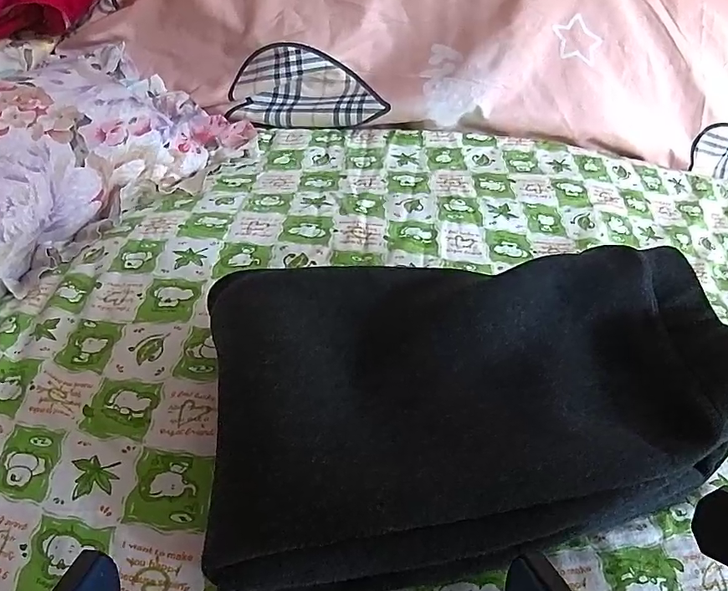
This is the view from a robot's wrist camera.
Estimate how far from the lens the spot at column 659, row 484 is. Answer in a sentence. The spot at column 659, row 484 lies at roughly 6.8 in from the camera.
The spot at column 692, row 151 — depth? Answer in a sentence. The depth of the spot at column 692, row 151 is 22.0 in.
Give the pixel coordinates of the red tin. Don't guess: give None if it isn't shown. None
